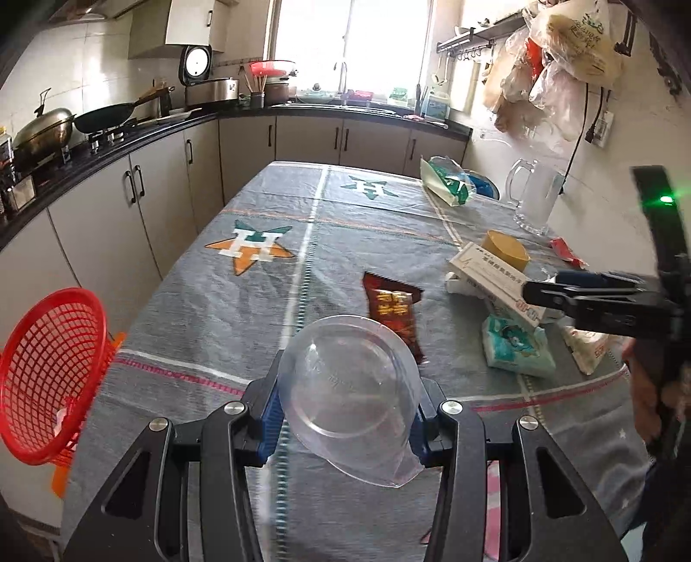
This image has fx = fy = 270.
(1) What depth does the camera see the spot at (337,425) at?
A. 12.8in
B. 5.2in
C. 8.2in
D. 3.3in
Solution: D. 3.3in
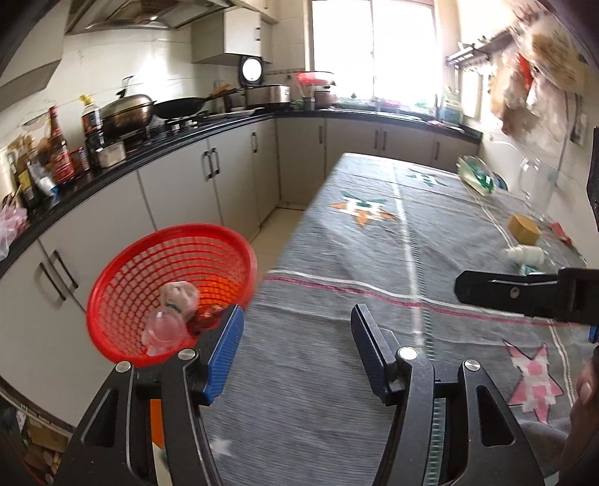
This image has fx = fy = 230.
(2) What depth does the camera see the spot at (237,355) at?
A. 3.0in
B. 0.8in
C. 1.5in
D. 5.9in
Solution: D. 5.9in
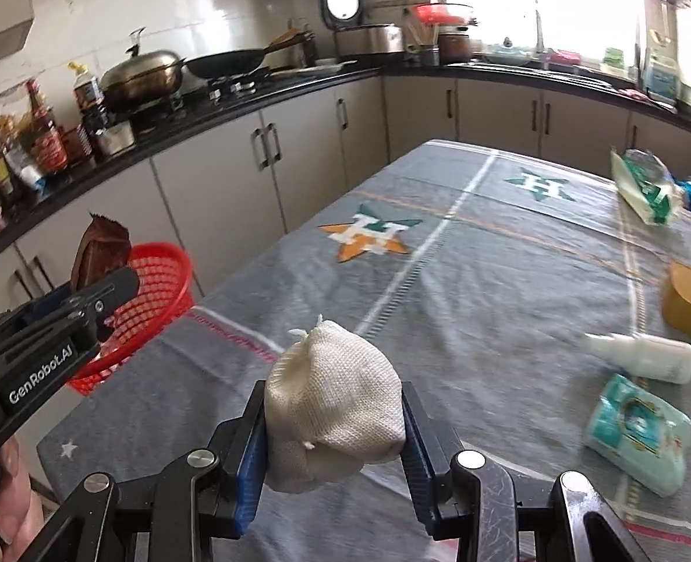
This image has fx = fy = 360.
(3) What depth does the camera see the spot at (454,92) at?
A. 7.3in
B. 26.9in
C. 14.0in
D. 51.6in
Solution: D. 51.6in
